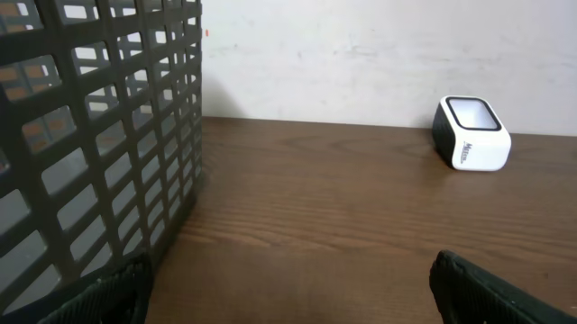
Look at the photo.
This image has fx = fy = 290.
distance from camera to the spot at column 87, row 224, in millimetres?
Along the camera's viewing axis, the spot at column 87, row 224 is 163 millimetres out.
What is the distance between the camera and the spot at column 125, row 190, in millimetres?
The estimated depth of the spot at column 125, row 190 from the camera is 203 millimetres.
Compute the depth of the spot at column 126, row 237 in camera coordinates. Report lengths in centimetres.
The spot at column 126, row 237 is at a depth of 20.9 centimetres.
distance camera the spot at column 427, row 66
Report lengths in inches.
Seen from the camera, the spot at column 427, row 66 lies at a depth of 21.5 inches.
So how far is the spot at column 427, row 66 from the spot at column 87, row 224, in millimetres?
The distance from the spot at column 427, row 66 to the spot at column 87, row 224 is 576 millimetres.
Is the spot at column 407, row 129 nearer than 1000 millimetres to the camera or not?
Yes.
